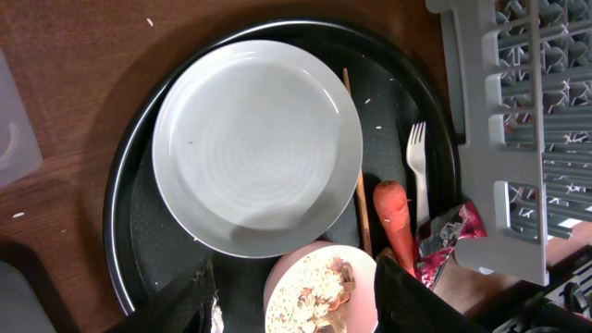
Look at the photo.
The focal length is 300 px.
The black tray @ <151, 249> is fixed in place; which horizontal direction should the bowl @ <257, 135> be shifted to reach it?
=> left
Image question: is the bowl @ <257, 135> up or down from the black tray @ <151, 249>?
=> up
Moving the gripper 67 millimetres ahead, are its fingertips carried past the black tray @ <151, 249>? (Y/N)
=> N
